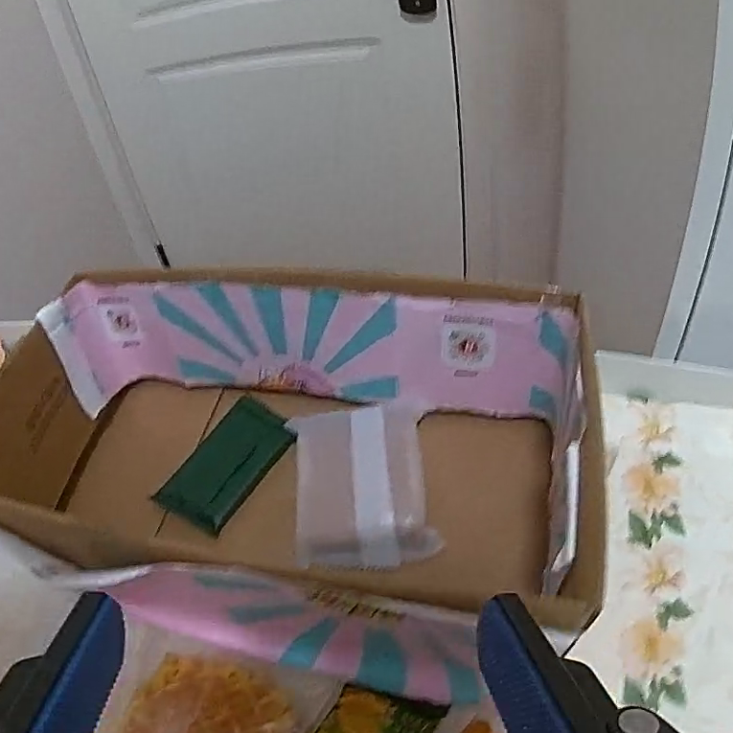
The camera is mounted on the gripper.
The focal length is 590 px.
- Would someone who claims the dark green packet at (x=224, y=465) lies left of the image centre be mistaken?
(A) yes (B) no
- (B) no
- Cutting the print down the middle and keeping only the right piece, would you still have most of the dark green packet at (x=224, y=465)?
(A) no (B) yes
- (A) no
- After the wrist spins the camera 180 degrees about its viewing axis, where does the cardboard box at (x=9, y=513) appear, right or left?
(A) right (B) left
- (A) right
